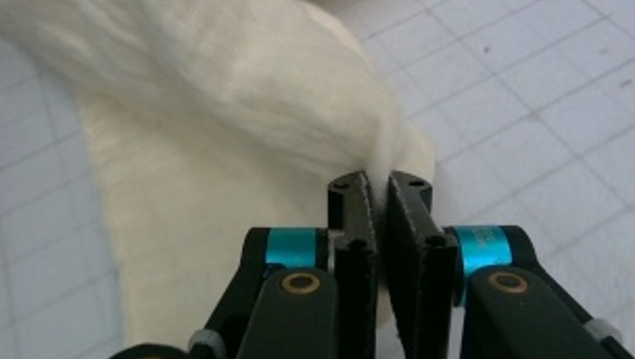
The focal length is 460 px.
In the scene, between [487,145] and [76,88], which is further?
[76,88]

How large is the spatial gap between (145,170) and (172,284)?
4.2cm

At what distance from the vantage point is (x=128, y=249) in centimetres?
13.6

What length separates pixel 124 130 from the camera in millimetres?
160

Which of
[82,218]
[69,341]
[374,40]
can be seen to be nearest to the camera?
[69,341]

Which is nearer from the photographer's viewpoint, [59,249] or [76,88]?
[59,249]

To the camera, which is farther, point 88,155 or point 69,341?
point 88,155

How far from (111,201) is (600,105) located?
157 mm

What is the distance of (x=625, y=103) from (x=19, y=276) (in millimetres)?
192

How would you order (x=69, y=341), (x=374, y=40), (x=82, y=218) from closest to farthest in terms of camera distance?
(x=69, y=341) → (x=82, y=218) → (x=374, y=40)

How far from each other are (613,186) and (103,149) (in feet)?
0.53

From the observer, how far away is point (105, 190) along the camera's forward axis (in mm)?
148

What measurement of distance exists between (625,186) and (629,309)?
0.117 feet

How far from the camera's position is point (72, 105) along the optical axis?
0.17 m

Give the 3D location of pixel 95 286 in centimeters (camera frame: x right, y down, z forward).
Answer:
(-6.4, 3.1, 13.1)

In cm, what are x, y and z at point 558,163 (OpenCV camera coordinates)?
(7.0, -0.5, 13.1)

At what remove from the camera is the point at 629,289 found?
11.0 cm

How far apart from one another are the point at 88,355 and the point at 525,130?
0.14 m

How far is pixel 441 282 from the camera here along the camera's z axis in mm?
74

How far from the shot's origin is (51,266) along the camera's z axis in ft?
0.45

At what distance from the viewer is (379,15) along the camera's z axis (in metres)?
0.17

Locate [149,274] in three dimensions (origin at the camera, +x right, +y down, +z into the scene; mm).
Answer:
(-48, 27, 131)

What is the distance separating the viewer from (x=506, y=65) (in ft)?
0.50
